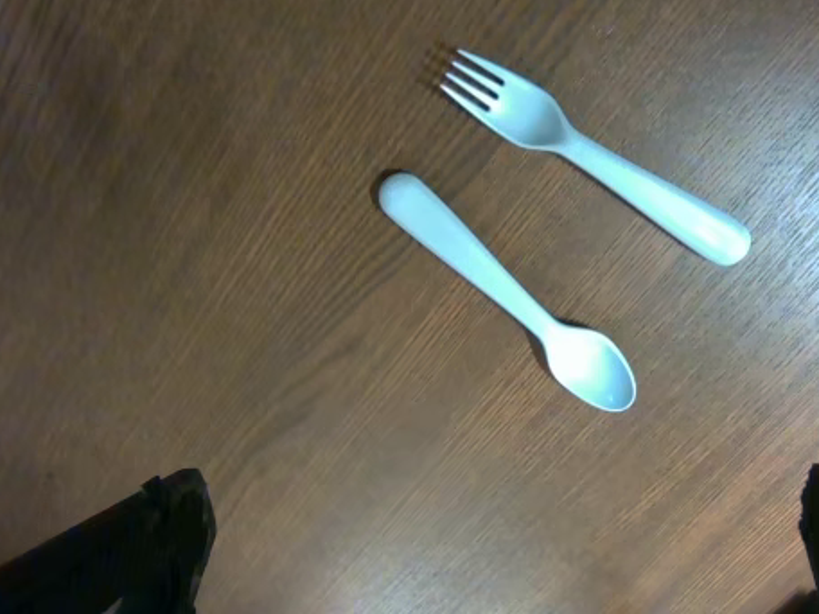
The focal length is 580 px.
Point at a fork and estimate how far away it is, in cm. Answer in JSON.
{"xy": [507, 101], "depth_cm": 25.0}
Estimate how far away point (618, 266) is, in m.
0.282
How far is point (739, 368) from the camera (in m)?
0.302
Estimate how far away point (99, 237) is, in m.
0.274
